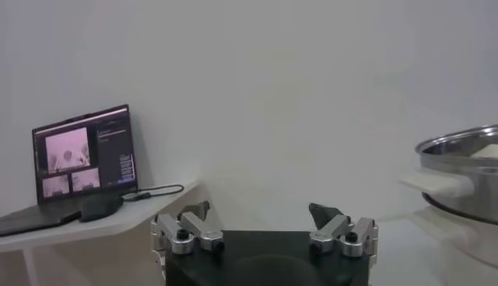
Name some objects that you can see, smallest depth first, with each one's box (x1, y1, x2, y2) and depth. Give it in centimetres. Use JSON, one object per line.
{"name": "metal pot", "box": [402, 125, 498, 225], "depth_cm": 30.6}
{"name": "black cable", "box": [123, 184, 184, 202], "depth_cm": 59.6}
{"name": "black laptop", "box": [0, 105, 138, 236], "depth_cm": 78.9}

